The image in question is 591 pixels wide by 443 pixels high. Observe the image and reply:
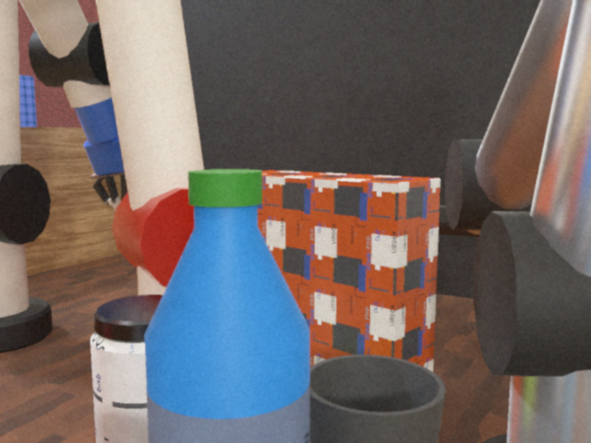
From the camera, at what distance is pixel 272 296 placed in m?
0.219

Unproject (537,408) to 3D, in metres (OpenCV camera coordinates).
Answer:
(0.131, 0.101, 0.308)

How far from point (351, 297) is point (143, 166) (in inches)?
9.78

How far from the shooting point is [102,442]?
1.239ft

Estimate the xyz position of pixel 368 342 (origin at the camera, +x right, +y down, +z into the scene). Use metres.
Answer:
(0.052, 0.086, 0.400)

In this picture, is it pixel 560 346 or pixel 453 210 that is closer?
pixel 560 346

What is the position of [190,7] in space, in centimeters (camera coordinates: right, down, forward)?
(-18.9, -38.6, 100.8)

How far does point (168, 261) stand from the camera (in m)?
0.526

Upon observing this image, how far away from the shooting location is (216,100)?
1007 millimetres

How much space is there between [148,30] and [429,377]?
15.33 inches

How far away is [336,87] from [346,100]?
0.027 meters

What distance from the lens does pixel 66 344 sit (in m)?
0.641

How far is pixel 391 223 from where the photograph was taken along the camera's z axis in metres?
0.377

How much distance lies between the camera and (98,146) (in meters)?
0.902

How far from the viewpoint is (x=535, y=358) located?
0.937ft

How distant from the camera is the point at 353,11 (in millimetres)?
867

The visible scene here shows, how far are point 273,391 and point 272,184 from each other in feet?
0.829

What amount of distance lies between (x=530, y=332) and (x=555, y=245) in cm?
4.5

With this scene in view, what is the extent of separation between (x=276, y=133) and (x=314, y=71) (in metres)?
0.121
